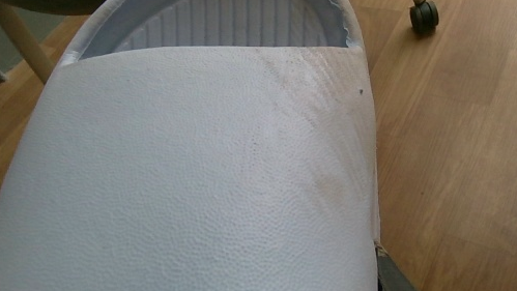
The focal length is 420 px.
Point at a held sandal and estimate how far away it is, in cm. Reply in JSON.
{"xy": [198, 194], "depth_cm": 6.3}
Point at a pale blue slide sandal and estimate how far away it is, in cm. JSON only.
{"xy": [188, 224], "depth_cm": 6.2}
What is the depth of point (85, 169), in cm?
6.7
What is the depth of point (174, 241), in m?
0.06
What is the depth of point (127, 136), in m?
0.07
